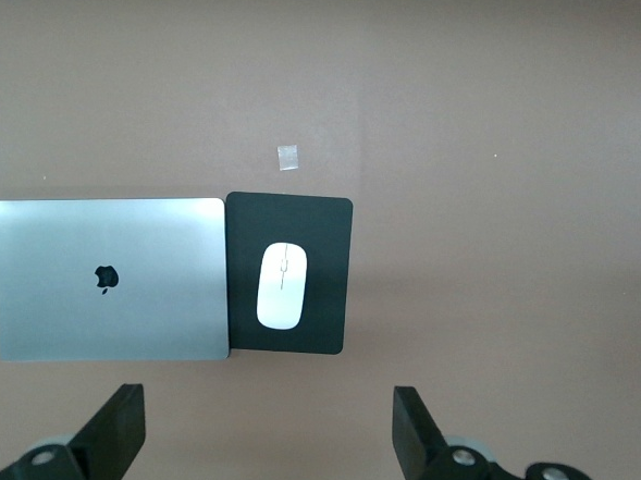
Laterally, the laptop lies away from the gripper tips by 0.239 m left.
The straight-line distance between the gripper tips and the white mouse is 0.370 m.
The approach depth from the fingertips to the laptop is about 0.368 m.
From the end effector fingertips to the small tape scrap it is 0.404 m.
